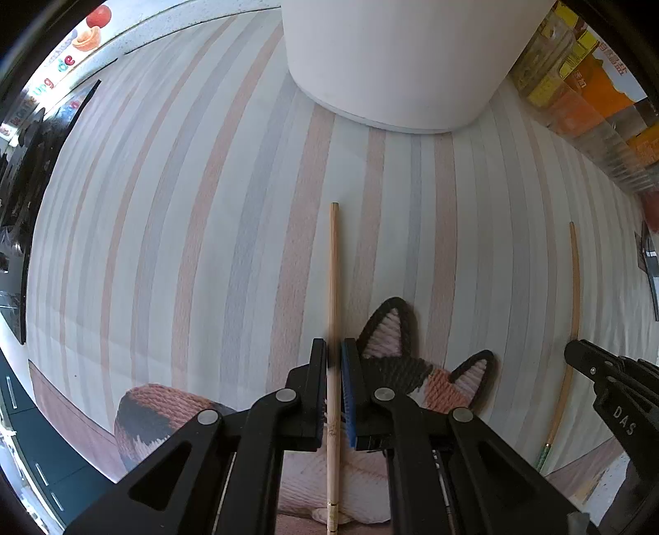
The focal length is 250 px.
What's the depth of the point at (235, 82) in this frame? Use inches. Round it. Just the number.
5
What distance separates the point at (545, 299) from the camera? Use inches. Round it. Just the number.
5
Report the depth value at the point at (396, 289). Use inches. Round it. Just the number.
5
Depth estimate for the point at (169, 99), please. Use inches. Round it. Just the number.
5
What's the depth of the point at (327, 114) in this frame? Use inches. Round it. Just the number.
5
